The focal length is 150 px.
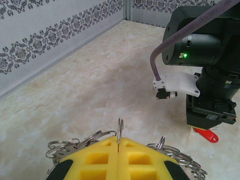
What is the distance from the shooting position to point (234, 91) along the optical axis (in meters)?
0.213

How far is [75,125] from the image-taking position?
340 millimetres

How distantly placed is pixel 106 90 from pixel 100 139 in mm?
146

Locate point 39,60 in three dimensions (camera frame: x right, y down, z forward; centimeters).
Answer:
(-26.8, -10.6, 50.2)

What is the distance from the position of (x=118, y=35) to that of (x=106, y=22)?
0.415ft

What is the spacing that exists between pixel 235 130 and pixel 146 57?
0.320 metres

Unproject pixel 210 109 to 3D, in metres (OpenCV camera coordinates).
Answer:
(0.143, 0.027, 0.224)

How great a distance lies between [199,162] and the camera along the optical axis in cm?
26.9

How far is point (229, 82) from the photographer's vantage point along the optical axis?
19.9 cm

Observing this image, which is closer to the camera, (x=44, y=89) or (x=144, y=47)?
(x=44, y=89)

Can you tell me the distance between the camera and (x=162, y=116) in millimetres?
343

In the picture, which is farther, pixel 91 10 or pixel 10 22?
pixel 91 10

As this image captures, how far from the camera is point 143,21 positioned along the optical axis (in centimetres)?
78.8

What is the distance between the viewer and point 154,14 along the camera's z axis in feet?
2.400

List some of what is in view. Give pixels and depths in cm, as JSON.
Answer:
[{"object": "red tag", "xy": [207, 135], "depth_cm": 30.0}]

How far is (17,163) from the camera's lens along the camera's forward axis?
287 mm

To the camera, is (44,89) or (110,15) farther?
(110,15)

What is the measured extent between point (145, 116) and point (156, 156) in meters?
0.284
